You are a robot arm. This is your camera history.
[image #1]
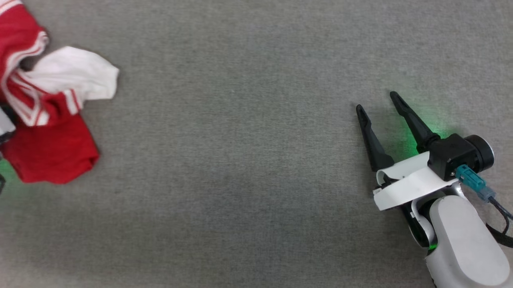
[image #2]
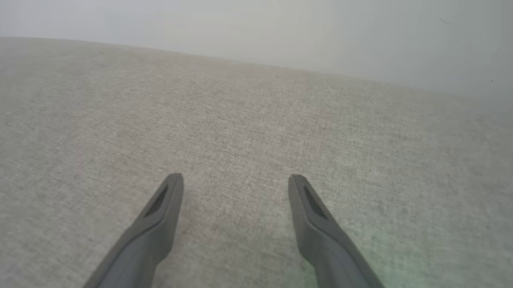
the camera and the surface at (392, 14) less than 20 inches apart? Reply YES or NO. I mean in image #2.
YES

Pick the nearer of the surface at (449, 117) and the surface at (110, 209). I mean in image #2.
the surface at (110, 209)

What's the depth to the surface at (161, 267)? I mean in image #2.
3.9 inches

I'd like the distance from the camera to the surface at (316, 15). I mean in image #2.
14.1 inches

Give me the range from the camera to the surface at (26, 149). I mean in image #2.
5.5 inches

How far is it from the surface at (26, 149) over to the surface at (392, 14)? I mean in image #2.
15.4 inches

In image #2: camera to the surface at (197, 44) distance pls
17.4 inches

